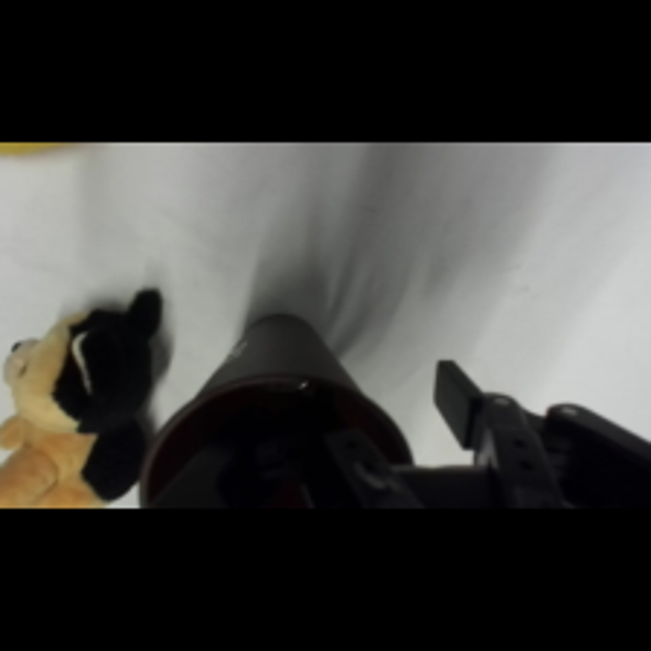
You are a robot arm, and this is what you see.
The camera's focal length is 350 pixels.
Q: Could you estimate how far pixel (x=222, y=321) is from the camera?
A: The depth is 23.1 cm.
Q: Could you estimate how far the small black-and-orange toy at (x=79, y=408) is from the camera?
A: The depth is 17.2 cm.
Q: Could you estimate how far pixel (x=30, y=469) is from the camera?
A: The depth is 18.2 cm.
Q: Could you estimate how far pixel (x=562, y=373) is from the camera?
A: The depth is 26.9 cm.
